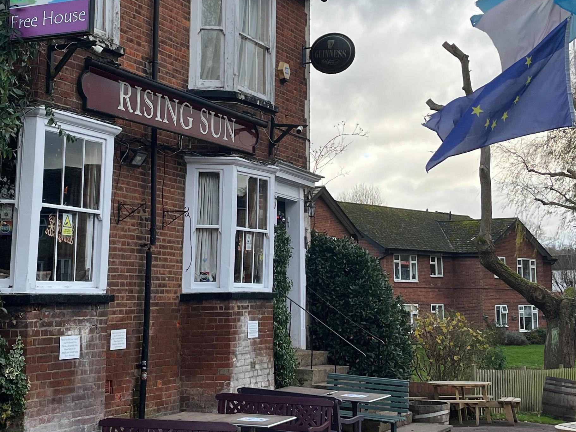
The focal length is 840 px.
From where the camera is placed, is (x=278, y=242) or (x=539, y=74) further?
(x=278, y=242)

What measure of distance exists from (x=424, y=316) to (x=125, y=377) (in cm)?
911

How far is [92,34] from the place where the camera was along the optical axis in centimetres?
862

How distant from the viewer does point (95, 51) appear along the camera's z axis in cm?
943

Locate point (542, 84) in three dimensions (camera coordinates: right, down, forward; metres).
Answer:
(2.18, -1.14, 7.63)

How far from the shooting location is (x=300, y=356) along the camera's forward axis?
13963 millimetres

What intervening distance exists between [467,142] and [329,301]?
7.27 metres

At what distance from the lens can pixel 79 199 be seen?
902 centimetres

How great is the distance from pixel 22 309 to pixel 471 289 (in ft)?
135

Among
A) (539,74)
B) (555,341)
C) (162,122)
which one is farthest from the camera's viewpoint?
(555,341)

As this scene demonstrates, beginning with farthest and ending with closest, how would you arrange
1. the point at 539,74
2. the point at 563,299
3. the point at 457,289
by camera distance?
1. the point at 457,289
2. the point at 563,299
3. the point at 539,74

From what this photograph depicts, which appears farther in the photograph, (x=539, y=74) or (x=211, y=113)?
(x=211, y=113)

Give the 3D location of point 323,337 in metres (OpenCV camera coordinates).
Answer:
(0.59, 2.11, 14.98)

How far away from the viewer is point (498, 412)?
1603cm

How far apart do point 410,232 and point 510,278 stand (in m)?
26.8

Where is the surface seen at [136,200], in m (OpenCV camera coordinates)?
(-1.88, -0.19, 10.29)

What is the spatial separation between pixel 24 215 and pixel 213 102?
3.76 m

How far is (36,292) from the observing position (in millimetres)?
8201

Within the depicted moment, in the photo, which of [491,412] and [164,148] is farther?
[491,412]

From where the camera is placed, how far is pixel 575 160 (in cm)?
2665

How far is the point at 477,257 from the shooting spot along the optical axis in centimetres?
4670

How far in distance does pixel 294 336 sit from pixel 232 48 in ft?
16.7

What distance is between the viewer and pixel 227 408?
10175 mm
